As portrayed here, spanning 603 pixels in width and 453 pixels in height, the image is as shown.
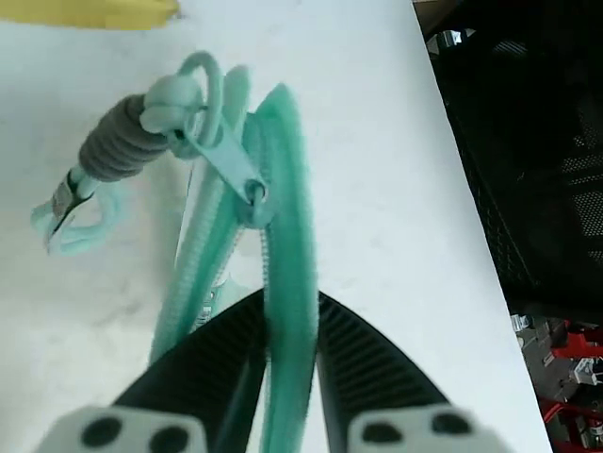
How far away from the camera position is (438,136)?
47.1cm

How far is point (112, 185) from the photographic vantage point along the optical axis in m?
0.282

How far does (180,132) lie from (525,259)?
64.0 cm

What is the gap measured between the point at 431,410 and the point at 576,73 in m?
0.515

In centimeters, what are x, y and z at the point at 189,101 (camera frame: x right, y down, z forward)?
(-3.0, -3.1, 10.6)

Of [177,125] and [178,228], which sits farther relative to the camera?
[178,228]

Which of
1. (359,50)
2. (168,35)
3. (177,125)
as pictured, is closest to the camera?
(177,125)

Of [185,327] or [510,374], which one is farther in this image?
[510,374]

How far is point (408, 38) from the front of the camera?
0.466m

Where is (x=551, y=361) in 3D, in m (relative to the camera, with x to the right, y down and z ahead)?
(0.993, 0.556, 1.757)

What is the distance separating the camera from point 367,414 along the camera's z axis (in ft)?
0.267

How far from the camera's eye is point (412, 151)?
445 millimetres

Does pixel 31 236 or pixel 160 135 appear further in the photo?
pixel 31 236

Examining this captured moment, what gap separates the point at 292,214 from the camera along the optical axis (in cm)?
12.1

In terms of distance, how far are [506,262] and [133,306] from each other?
57.9 centimetres

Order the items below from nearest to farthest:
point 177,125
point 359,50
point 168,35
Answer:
point 177,125 → point 168,35 → point 359,50

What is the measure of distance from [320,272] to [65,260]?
0.619ft

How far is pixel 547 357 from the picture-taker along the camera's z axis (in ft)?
5.705

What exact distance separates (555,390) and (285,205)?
2.039m

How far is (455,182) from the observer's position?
0.476 meters

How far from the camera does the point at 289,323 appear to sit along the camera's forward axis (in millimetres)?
121

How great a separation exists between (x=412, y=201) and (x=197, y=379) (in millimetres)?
370

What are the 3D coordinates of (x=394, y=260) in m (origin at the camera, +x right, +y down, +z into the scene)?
(0.081, 0.032, 0.409)
